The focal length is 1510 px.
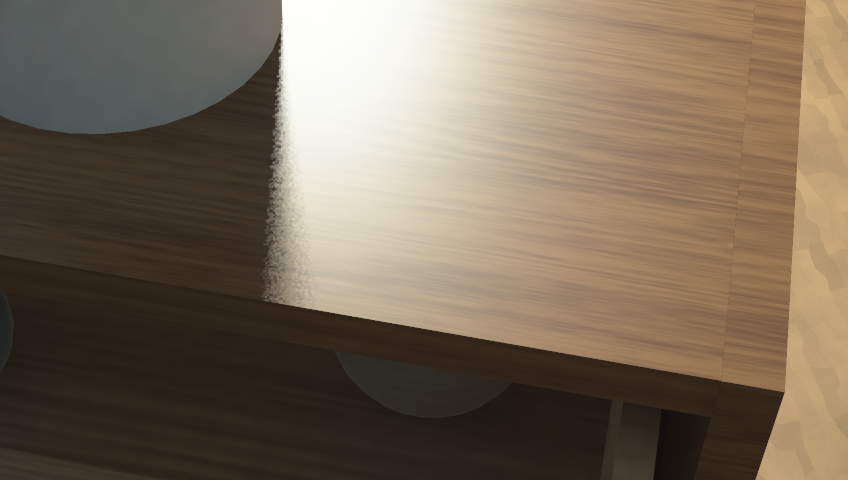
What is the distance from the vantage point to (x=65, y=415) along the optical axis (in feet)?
1.35

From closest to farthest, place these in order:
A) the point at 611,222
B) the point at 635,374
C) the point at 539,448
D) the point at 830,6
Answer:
the point at 635,374 < the point at 611,222 < the point at 539,448 < the point at 830,6

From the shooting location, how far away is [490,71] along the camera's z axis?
0.33m

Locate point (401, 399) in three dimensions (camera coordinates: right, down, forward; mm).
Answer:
(-6, 41, 387)

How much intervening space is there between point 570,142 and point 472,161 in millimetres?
21

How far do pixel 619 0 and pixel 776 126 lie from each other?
0.168 feet

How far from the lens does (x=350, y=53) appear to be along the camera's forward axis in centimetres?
33.3

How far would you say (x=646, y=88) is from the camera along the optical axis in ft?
1.07

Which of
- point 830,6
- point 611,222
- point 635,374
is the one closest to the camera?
point 635,374

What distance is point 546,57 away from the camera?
0.33m

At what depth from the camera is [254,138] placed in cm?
31.4

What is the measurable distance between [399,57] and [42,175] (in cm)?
8.1

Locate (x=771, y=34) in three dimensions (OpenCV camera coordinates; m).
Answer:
(0.078, -0.046, 0.340)

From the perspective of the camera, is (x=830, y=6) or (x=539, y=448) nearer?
(x=539, y=448)

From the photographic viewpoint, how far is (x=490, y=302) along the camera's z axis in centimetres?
28.6

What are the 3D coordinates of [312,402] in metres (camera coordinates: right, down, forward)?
(-0.031, 0.045, 0.417)

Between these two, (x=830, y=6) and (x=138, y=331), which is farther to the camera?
(x=830, y=6)

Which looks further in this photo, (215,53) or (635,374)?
(215,53)

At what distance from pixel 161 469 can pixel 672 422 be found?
5.31 inches

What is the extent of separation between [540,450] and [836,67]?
572 millimetres

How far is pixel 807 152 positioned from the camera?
0.86m

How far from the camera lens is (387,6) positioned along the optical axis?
344 millimetres

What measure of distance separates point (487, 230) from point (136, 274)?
6.9 cm
